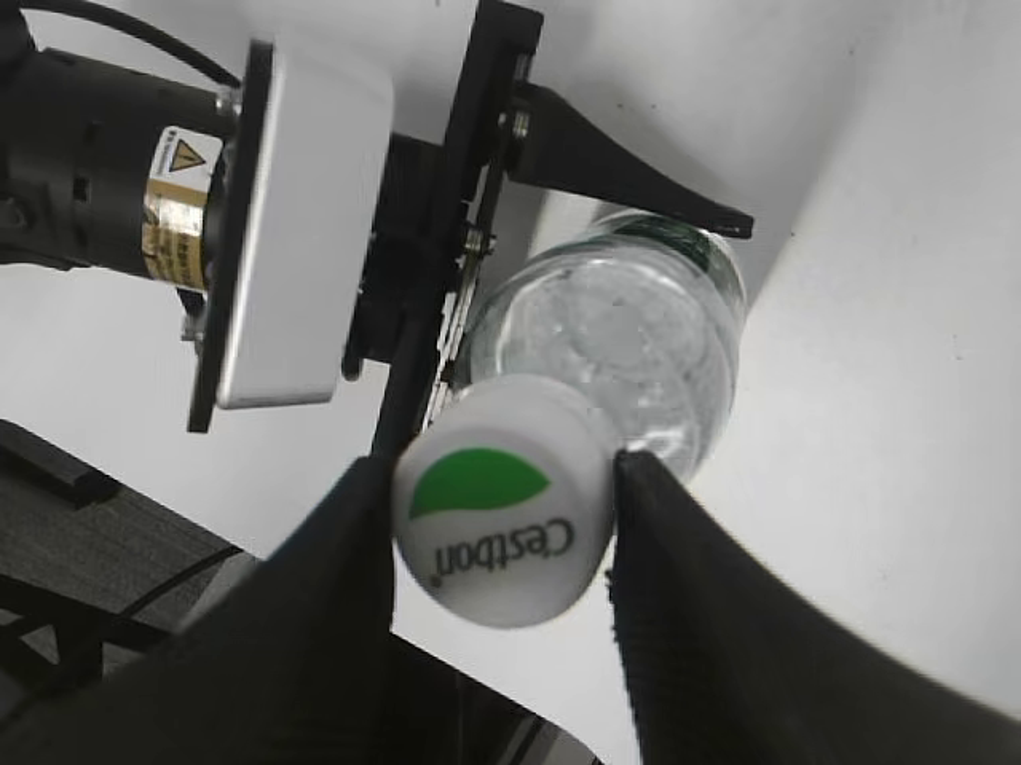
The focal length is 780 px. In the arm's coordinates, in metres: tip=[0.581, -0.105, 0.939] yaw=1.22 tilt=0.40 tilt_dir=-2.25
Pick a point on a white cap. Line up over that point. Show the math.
White cap: at (503, 517)
Where the gripper would land: (506, 517)
Error right in the picture ≈ 0.004 m
Error up in the picture ≈ 0.007 m
Picture right, in the arm's axes = (cos(yaw), sin(yaw)) = (cos(1.22), sin(1.22)) = (0.344, 0.939)
Picture up, in the arm's axes = (-sin(yaw), cos(yaw)) = (-0.939, 0.344)
Move = error right × picture right + error up × picture up = 0.004 × (0.344, 0.939) + 0.007 × (-0.939, 0.344) = (-0.005, 0.006) m
New position = tip + move = (0.581, -0.105) + (-0.005, 0.006) = (0.576, -0.099) m
Length of the move = √((-0.005)² + 0.006²) = 0.008 m
Lined up to begin with (within 0.02 m)? 0.008 < 0.02, so yes
